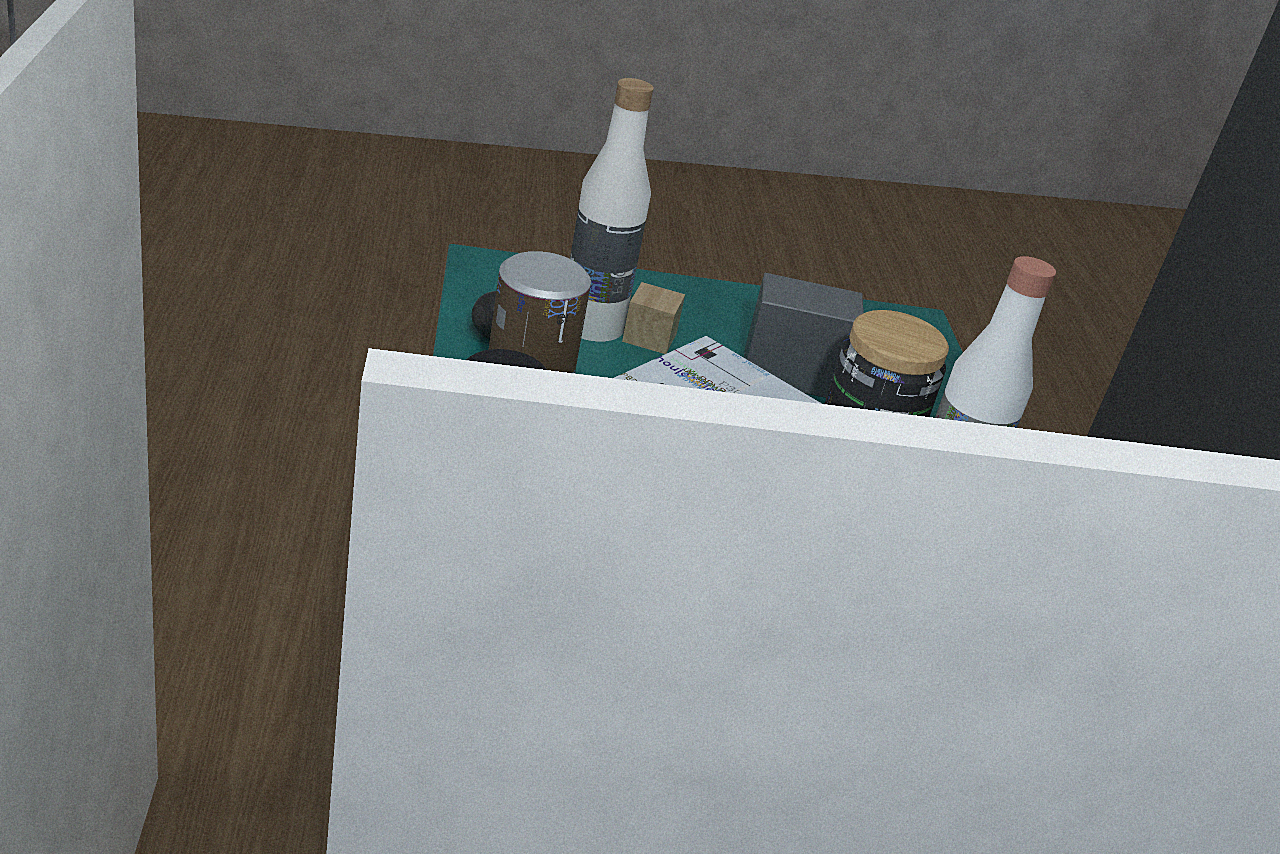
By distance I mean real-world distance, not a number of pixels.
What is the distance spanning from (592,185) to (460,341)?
178mm

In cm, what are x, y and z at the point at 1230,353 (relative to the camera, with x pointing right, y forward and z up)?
(54.7, 125.7, 6.8)

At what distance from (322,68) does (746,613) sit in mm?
3180

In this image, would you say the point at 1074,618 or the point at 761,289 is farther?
the point at 761,289

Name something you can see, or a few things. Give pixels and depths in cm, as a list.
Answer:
- bottle [614,213]: 115.6 cm
- block [801,331]: 118.2 cm

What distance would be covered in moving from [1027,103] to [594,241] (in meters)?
2.974

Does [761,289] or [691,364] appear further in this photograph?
[761,289]

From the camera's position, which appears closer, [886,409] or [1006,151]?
[886,409]

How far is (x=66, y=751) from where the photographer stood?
1.271 meters

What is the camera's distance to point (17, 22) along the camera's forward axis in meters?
3.216

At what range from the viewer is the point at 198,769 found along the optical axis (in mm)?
1781

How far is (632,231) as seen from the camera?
117.2cm

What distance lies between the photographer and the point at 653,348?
1.230 meters

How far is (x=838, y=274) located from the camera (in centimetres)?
333.2

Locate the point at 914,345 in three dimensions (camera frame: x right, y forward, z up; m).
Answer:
(0.213, 1.055, 0.063)

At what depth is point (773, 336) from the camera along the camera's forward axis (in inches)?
46.76

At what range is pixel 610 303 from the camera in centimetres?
120.7

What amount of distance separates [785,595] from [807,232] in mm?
3084
